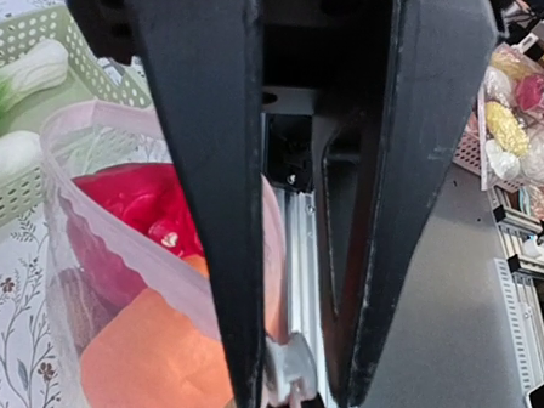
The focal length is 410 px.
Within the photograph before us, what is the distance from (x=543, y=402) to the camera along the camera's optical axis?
0.528m

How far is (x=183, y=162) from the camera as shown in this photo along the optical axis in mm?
60

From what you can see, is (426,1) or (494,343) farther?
(494,343)

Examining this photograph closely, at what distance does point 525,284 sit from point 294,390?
76.4 centimetres

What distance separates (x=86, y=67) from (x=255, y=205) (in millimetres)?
493

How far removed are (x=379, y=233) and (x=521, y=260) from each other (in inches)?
29.72

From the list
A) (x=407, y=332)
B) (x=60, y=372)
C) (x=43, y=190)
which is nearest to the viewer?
(x=60, y=372)

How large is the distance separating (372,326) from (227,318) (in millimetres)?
25

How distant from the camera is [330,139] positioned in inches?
3.58

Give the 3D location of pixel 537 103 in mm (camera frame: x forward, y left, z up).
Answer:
(600, -457, 173)

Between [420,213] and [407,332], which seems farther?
[407,332]

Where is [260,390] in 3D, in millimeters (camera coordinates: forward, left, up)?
(76, 3, -37)

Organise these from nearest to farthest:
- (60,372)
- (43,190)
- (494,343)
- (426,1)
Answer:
(426,1), (60,372), (43,190), (494,343)

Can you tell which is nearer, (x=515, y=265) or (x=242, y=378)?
(x=242, y=378)

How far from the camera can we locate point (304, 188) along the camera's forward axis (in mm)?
539

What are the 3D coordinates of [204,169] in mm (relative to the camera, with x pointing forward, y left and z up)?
(60, 10, 5)

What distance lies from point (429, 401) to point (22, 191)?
51.5cm

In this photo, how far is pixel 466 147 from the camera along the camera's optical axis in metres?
0.700

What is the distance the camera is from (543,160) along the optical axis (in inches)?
25.90

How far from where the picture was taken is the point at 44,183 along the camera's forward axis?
1.200 ft

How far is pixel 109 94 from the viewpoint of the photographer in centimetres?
46.0

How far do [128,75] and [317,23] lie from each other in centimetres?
41.0

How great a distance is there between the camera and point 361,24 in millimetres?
65
